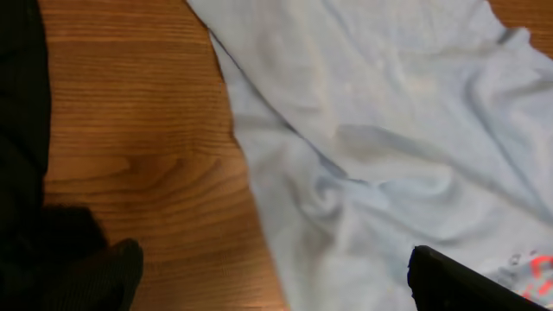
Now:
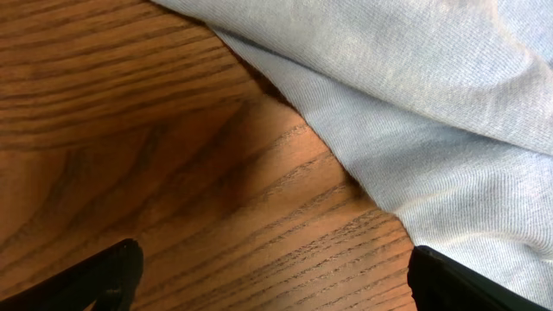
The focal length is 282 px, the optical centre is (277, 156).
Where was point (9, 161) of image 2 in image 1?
[191, 155]
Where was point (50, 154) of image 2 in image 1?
[209, 157]
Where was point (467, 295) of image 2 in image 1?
on the gripper
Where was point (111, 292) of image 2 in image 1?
on the gripper
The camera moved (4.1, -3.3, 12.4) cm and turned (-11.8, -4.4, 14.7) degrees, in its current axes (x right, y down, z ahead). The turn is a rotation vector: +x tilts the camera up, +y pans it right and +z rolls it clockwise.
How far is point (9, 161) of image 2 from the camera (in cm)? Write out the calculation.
In image 1: (191, 155)
Lens distortion: small
Corrected for the turn = (191, 155) rotated by (11.8, 4.4, -14.7) degrees = (208, 117)
Shift in x = 208 - 9 = 199 px
Pixels from centre = 208 - 277 = -69 px
Depth = (focal length * move right - pixels from centre * move ahead) / shift = (282 * 4.1 - (-69) * 12.4) / 199 = (1156.2 - (-855.6)) / 199 = 2011.8 / 199 = 10.1 cm
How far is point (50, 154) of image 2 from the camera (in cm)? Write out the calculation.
In image 1: (209, 157)
Lens distortion: small
Corrected for the turn = (209, 157) rotated by (11.8, 4.4, -14.7) degrees = (226, 114)
Shift in x = 226 - 50 = 176 px
Pixels from centre = 226 - 277 = -51 px
Depth = (focal length * move right - pixels from centre * move ahead) / shift = (282 * 4.1 - (-51) * 12.4) / 176 = (1156.2 - (-632.4)) / 176 = 1788.6 / 176 = 10.2 cm
